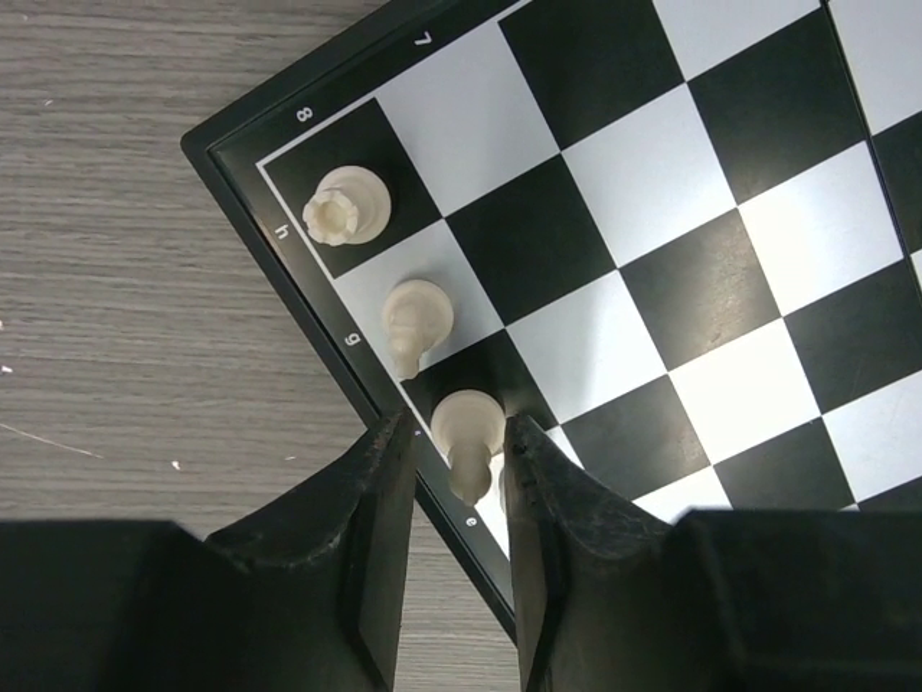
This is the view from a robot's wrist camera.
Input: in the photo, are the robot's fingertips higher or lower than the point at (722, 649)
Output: higher
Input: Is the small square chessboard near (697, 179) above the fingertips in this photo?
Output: yes
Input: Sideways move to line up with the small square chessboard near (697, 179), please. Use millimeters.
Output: right 57 mm
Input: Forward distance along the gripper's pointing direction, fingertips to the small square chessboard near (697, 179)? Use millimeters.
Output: 42 mm
